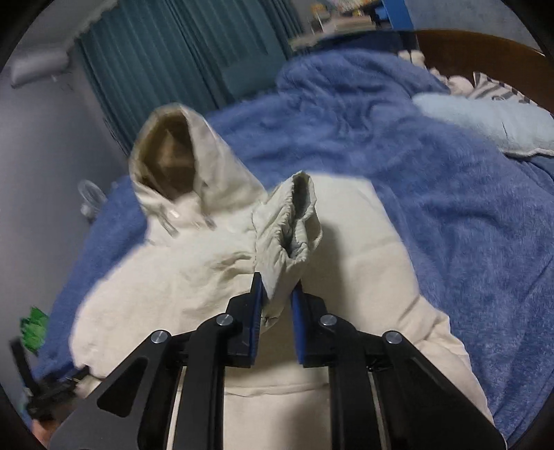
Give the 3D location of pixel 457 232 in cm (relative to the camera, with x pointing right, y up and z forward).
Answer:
(21.2, -0.6, 18.6)

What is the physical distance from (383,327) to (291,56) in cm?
223.1

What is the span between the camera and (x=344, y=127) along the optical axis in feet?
1.693

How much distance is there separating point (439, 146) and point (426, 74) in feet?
1.577

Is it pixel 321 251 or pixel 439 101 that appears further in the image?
pixel 439 101

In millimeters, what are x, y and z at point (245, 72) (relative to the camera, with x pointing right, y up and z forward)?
(-196, 948, 1042)

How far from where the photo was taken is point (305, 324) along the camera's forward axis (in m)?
0.077

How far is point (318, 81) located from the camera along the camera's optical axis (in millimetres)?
589

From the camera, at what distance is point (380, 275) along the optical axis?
167 mm

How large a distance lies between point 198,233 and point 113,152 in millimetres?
2527

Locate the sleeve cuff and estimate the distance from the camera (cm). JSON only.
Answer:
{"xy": [291, 222], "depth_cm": 12.8}

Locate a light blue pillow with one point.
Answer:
[485, 121]

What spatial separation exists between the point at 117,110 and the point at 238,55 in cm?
141.9

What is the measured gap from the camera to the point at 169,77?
60.49 inches

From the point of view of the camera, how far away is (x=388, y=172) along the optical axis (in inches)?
12.16

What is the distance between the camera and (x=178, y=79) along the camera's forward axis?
1572 millimetres

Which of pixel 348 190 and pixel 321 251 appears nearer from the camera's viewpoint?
pixel 321 251

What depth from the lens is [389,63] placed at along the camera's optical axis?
45.9 cm
